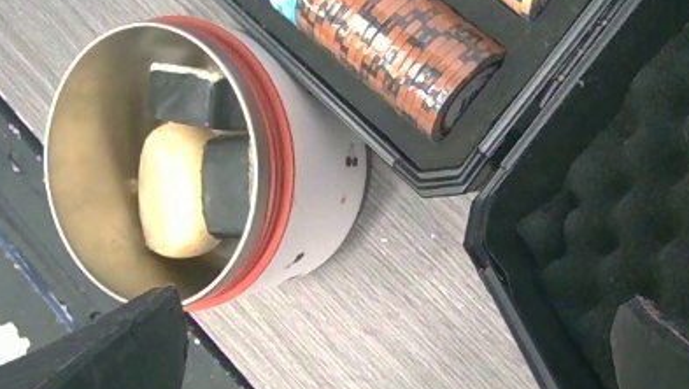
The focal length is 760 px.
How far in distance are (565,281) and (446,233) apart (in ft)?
0.321

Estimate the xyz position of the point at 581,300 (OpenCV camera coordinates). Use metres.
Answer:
(0.070, 0.031, 0.218)

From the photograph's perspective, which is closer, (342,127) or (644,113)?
(644,113)

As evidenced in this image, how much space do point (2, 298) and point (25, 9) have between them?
0.555ft

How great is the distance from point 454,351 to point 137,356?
0.216m

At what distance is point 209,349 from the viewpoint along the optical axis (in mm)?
393

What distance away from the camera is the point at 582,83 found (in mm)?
229

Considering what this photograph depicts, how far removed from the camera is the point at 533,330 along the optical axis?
8.17 inches

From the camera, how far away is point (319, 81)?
283 millimetres

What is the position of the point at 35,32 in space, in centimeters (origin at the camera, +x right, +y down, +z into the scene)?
(-17.0, -9.0, 44.1)

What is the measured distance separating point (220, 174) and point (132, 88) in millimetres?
64

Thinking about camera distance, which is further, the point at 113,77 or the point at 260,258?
the point at 113,77

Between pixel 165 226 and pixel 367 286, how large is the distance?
9.1 centimetres

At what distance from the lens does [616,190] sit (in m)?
0.225

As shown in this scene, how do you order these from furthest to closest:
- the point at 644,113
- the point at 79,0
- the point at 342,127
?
1. the point at 79,0
2. the point at 342,127
3. the point at 644,113

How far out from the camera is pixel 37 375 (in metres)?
0.101

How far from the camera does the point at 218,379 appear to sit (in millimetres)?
390

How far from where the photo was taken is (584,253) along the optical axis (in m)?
0.226

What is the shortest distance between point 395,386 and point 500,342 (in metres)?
0.056

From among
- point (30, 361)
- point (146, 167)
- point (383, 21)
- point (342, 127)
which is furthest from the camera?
point (146, 167)

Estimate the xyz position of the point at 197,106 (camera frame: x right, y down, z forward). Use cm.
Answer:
(-5.8, -3.5, 31.1)

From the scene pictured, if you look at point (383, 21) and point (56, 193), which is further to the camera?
point (56, 193)

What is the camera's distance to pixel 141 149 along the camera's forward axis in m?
0.361
